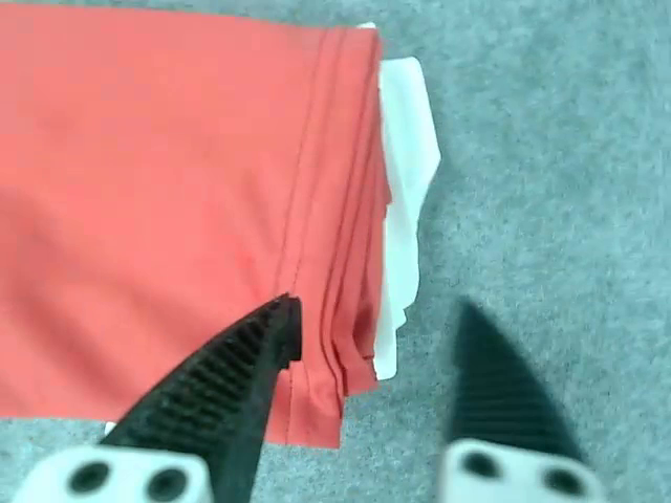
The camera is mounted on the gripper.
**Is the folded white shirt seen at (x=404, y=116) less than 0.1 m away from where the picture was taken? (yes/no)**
No

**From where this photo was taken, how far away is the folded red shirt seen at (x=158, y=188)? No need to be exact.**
0.17 m

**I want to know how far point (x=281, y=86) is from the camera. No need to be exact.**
0.17 m

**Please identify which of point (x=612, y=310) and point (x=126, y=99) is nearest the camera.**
Point (x=126, y=99)

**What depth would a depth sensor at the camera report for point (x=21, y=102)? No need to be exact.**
0.17 m

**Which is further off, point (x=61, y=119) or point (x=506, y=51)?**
Point (x=506, y=51)

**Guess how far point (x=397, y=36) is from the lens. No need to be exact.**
0.20 m

